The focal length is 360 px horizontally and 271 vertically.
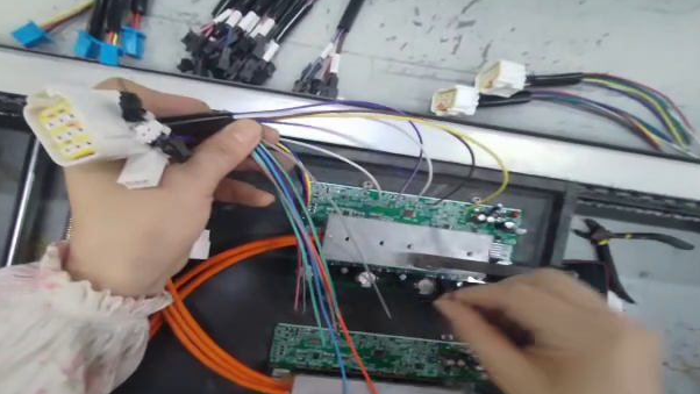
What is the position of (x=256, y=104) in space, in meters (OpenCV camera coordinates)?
(-0.060, -0.076, 0.249)

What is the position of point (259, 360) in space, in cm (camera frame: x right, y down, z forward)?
(-6.2, 14.9, 22.4)

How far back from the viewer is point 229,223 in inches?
9.79

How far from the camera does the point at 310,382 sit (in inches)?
7.79

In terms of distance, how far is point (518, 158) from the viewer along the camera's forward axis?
0.310 meters

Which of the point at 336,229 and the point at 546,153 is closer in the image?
the point at 336,229

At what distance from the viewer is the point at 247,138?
181 millimetres

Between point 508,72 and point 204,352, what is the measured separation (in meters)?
0.335

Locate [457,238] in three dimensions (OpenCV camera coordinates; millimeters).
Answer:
(69, 36, 244)

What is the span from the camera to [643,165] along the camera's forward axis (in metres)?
0.334

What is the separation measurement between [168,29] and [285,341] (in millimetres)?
313

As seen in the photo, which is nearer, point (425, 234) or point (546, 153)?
point (425, 234)

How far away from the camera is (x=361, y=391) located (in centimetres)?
20.2

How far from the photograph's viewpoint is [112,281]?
13.0 cm

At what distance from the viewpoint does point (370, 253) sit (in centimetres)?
22.9

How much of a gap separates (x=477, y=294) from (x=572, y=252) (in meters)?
0.291

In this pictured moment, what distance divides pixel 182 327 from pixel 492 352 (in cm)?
18.0

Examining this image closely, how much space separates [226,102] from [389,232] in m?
0.147

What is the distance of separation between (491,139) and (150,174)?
10.65 inches

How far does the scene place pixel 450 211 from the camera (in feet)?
0.921
